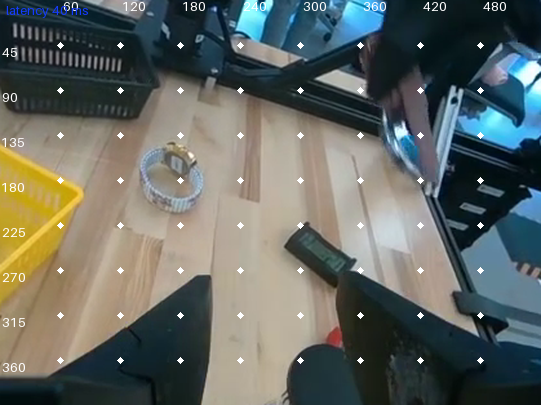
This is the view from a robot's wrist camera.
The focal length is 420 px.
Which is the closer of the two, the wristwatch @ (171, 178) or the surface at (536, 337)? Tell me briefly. Should be the wristwatch @ (171, 178).
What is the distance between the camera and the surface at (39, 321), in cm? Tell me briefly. Around 27.0 centimeters.
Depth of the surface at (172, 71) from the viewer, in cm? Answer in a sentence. Its depth is about 55.8 centimeters.
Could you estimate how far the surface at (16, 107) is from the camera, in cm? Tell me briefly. Somewhere near 38.9 centimeters.
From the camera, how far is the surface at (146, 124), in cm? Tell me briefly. About 46.0 centimeters.
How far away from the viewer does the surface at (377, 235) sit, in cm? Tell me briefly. Somewhere near 47.4 centimeters.
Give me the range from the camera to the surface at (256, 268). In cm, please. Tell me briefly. Estimated at 37.5 centimeters.
